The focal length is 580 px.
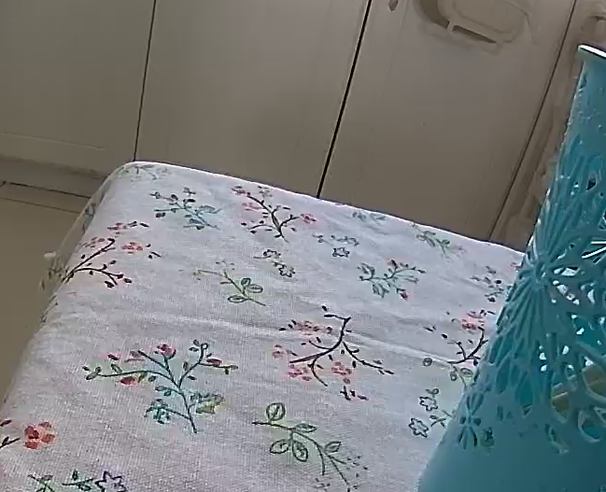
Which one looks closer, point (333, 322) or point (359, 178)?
point (333, 322)

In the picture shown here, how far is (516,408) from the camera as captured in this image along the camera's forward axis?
0.144m

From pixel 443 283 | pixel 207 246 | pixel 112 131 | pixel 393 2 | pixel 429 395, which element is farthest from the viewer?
pixel 112 131

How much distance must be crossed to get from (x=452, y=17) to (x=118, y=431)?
0.874 meters

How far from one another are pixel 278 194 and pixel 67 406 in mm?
217

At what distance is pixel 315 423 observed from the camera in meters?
0.204

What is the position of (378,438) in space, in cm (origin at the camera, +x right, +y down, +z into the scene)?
(3.1, 7.1, 20.9)

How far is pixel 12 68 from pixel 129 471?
3.537 feet

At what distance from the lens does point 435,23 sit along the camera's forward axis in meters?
0.964

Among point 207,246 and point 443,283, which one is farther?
point 443,283

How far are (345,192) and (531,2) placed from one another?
20.54 inches

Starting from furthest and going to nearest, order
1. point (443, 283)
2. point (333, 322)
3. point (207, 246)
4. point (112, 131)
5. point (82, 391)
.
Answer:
point (112, 131), point (443, 283), point (207, 246), point (333, 322), point (82, 391)

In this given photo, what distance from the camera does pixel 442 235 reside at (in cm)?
39.3

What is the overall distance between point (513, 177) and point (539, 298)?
102.6 cm

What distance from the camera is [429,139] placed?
1.066 m

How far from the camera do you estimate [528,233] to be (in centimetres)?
99.8

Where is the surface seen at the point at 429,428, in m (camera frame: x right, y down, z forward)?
(0.054, 0.072, 0.223)

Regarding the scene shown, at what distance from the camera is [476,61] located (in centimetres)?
99.0

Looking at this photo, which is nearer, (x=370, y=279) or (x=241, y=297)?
(x=241, y=297)

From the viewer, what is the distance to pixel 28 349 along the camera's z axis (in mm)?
195

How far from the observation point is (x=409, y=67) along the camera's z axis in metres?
1.004

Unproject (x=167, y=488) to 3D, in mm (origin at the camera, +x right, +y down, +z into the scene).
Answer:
(-40, 74, 160)

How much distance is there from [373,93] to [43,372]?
3.069ft
